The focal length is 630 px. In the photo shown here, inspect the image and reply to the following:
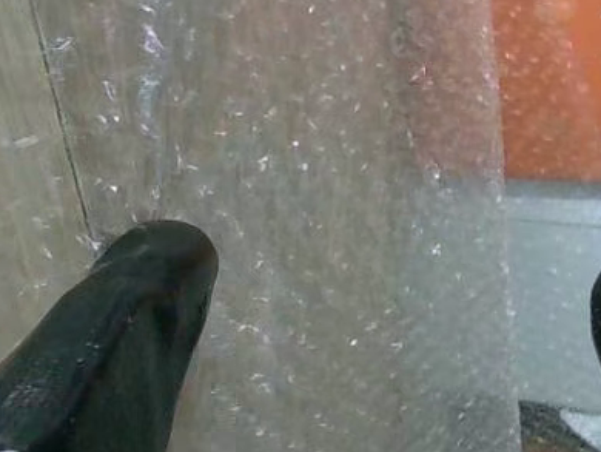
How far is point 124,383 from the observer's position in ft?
0.226

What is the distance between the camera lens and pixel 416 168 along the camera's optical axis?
202mm

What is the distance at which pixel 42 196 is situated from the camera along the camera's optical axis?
0.101 m

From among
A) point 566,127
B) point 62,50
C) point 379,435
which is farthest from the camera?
point 566,127

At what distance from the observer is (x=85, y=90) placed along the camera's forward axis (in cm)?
9.9

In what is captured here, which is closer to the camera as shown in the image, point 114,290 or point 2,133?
point 114,290

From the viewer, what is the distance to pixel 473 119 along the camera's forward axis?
232mm

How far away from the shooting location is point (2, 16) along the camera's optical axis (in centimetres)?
9.3

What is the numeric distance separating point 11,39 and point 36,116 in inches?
0.44

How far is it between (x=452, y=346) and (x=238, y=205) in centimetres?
12.8

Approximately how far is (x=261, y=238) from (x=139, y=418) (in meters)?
0.058

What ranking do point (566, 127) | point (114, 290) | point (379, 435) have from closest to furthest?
1. point (114, 290)
2. point (379, 435)
3. point (566, 127)

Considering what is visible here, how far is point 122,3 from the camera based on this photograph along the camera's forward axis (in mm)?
99

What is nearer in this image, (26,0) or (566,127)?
(26,0)

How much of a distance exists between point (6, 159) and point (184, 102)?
2.8 cm

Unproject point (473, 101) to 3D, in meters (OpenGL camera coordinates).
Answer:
(0.065, 0.047, -0.230)

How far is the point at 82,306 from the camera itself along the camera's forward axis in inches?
2.79

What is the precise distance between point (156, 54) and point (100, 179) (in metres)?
0.022

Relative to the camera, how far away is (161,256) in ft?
0.280

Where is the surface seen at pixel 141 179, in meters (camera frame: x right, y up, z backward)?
(-0.026, 0.007, -0.105)

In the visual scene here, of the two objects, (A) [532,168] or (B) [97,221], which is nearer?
(B) [97,221]

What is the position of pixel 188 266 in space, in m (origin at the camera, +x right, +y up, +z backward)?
(-0.015, -0.006, -0.089)

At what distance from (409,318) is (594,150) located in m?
0.180
